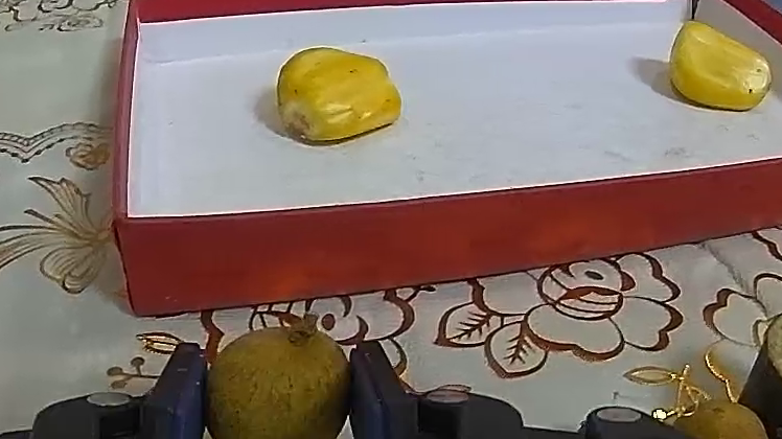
[request] With a depth crop keeping only points farther than some threshold, which of the small round brown-green fruit at (274, 383) or the yellow fruit at (332, 95) could be kept while the other is removed?
[reply] the yellow fruit
[request] If the red box at (530, 76) is the target, which direction of camera turn would correct the aim, right or left?
[reply] right
[request] If the small round brown-green fruit at (274, 383) were moved to exactly where the yellow fruit at (332, 95) is, would it look bigger in the photo?
[reply] no
[request] Which half of the picture (left or right) would you mask so that the part of the red box at (530, 76) stays visible?
[reply] left
